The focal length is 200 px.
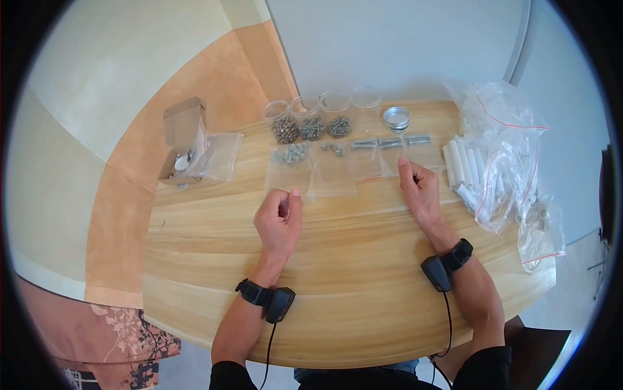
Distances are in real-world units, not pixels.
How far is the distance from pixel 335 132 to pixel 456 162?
0.930 ft

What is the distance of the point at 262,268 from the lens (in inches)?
12.62

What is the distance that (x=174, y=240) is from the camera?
441 millimetres

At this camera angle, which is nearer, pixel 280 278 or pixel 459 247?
pixel 459 247

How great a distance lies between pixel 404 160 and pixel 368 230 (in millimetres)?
142

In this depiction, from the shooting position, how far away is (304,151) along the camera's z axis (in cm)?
44.8

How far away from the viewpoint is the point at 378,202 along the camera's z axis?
37.1 centimetres

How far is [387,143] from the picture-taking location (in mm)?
407

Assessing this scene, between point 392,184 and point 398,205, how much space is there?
0.147 feet

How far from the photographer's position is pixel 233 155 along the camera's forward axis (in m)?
0.47

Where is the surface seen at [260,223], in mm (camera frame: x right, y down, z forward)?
(-81, 45, 311)

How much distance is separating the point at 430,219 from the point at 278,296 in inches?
11.04

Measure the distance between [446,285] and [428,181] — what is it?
18.2cm

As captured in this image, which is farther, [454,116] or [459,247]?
[454,116]

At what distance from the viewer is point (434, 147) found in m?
0.38

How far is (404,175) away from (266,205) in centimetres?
23.1

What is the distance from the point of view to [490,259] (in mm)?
249

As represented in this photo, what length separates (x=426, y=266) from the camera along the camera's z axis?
0.28 m

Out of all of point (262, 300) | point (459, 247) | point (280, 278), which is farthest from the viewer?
point (280, 278)

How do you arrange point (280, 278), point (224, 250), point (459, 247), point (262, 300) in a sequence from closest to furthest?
1. point (459, 247)
2. point (262, 300)
3. point (280, 278)
4. point (224, 250)

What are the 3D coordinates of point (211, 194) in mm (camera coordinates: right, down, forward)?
(-257, -1, 470)

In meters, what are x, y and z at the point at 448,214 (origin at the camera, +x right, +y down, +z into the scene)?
(0.278, 0.040, 0.333)
